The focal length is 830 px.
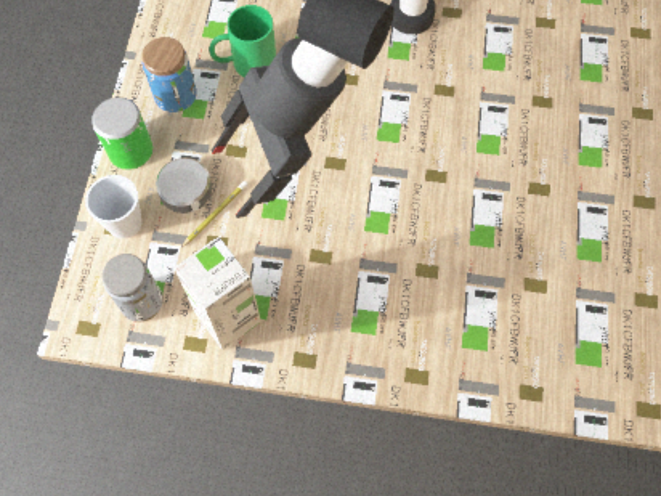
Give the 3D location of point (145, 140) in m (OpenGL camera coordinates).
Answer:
(-0.293, 0.169, -1.294)

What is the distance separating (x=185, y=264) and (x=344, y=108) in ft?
1.499

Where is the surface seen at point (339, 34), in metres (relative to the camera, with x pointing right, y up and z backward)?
(0.007, 0.184, -0.710)

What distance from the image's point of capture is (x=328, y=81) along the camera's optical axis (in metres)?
0.779

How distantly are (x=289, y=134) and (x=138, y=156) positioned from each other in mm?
541

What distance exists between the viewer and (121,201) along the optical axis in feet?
4.228

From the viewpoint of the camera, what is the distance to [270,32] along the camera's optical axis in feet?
4.309

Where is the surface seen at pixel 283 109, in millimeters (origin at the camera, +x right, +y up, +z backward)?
(-47, 134, -801)

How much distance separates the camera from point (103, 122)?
124.2cm

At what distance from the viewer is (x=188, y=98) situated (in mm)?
1354

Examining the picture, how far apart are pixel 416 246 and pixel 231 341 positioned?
12.47 inches

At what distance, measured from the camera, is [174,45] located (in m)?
1.282

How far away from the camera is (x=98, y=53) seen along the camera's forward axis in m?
2.173

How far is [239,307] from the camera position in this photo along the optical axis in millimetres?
1125

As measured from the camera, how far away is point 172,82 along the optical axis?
1291 mm
